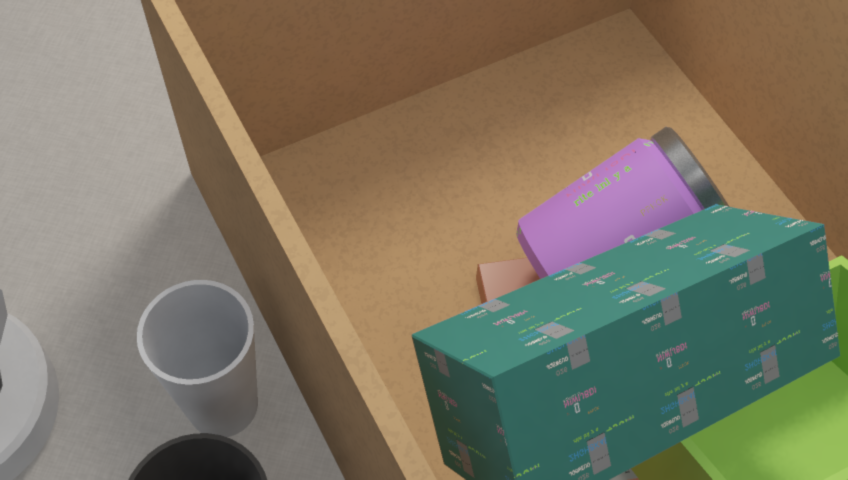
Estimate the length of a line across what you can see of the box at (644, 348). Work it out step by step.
Physical size ~ 20.7 cm
Opposite edges: (437, 437), (829, 270)
Size in the image = sqrt((829 - 437)**2 + (437 - 270)**2) = 426 px
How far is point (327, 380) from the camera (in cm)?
55.2
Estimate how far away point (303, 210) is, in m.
0.771
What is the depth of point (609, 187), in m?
0.638
